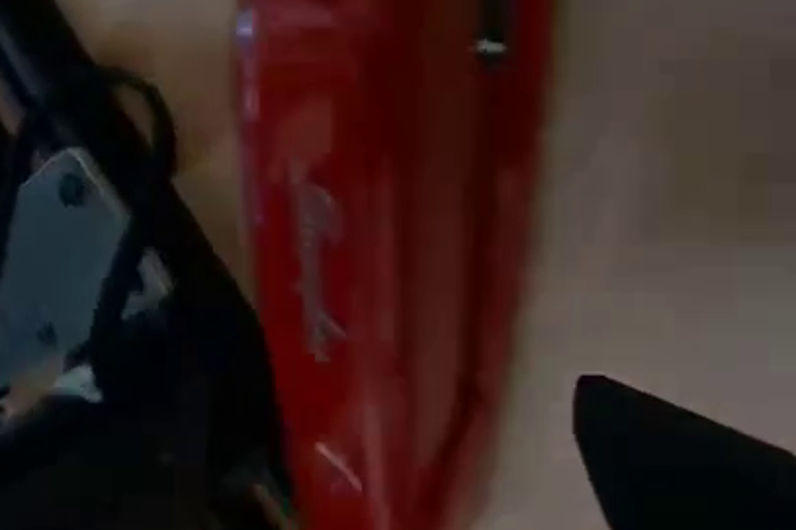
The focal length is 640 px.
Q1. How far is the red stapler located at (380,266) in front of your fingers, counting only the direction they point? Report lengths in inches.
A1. 0.4 inches

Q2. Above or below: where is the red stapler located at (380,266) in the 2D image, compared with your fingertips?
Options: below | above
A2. above

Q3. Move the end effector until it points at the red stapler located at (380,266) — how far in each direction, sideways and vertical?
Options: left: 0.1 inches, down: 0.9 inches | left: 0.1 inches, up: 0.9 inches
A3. left: 0.1 inches, up: 0.9 inches

